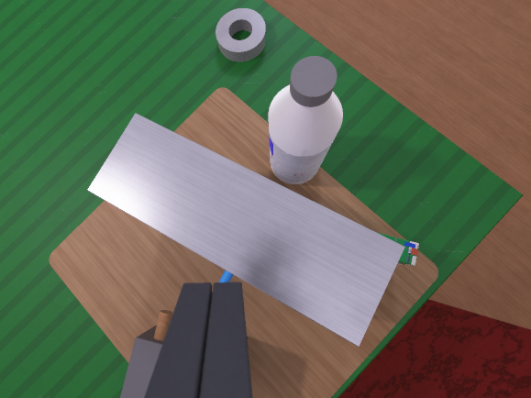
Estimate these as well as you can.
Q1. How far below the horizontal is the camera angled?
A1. 79°

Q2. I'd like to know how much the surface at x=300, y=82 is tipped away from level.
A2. 0°

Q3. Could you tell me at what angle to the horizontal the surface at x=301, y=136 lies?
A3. 62°

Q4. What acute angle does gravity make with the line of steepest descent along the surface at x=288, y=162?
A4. 0°

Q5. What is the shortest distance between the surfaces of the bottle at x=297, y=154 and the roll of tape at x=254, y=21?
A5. 12.7 centimeters

